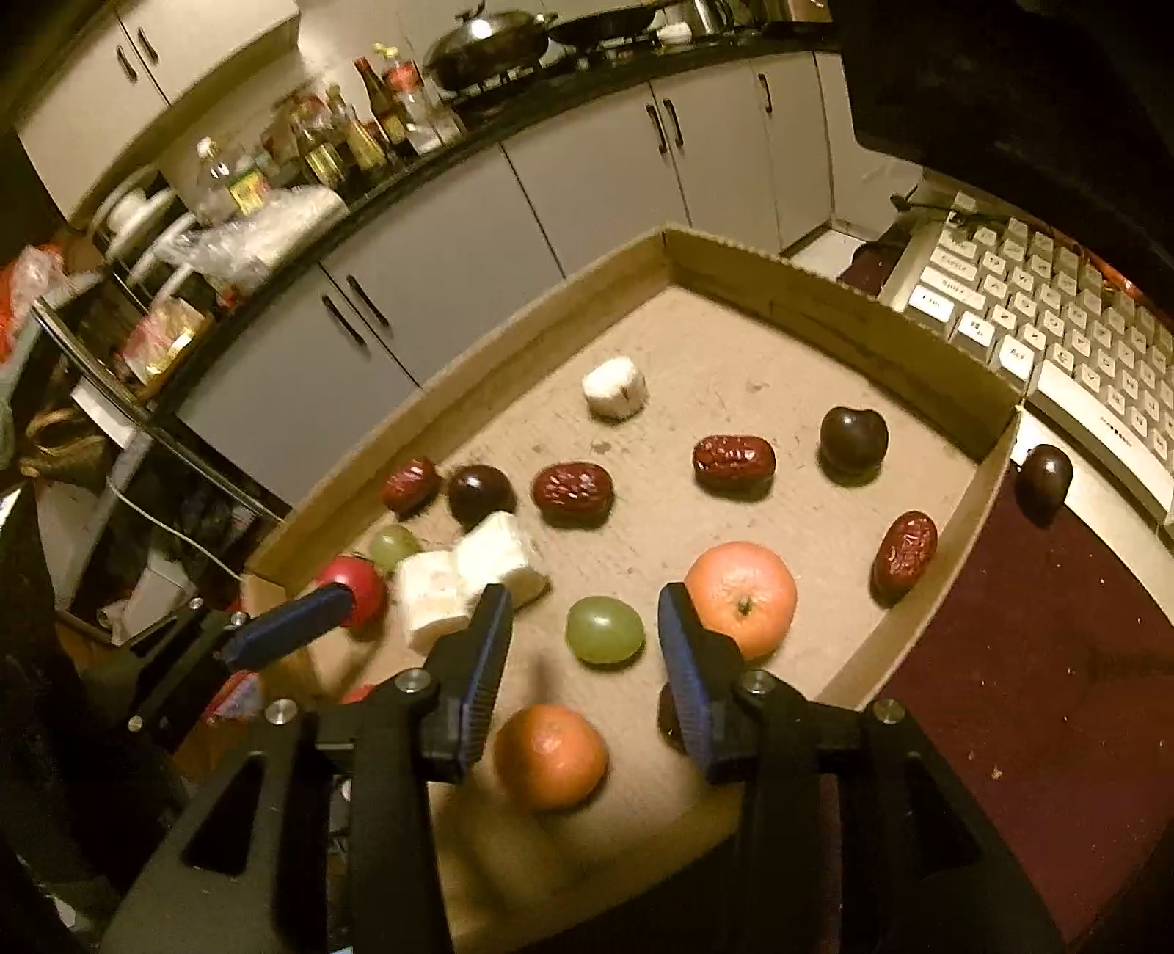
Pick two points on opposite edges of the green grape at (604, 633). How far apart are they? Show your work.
Real span ≈ 2.5 cm
Edge pixels: (565, 633), (645, 633)
Span in the image = 645 - 565 = 80 px
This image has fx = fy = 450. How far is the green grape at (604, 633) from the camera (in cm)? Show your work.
Distance = focal length × real span / span in the image = 450 × 2.5 / 80 = 14.1 cm
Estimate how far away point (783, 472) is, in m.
0.159
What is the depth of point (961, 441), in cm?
13.3
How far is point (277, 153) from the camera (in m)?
0.639
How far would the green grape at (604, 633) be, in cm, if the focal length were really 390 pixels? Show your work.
Distance = focal length × real span / span in the image = 390 × 2.5 / 80 = 12.2 cm
